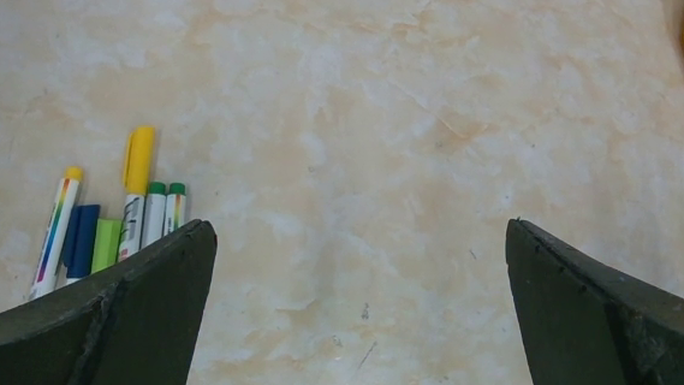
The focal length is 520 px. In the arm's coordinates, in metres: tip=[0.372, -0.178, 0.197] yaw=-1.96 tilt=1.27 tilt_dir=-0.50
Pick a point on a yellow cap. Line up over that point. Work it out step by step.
Yellow cap: at (142, 136)
Going straight down, the gripper lands at: (252, 306)
Gap right in the picture: about -0.074 m
Gap up in the picture: about 0.092 m
Picture right, in the arm's axes = (cos(yaw), sin(yaw)) = (cos(-1.96), sin(-1.96)) = (-0.379, -0.925)
Picture up, in the arm's axes = (-sin(yaw), cos(yaw)) = (0.925, -0.379)
Move = gap right * picture right + gap up * picture up = -0.074 * (-0.379, -0.925) + 0.092 * (0.925, -0.379) = (0.113, 0.034) m
New position = tip + move = (0.372, -0.178) + (0.113, 0.034) = (0.485, -0.144) m
Distance to move = sqrt(0.113^2 + 0.034^2) = 0.118 m
Lined up already (within 0.02 m)? 0.118 >= 0.02, so no
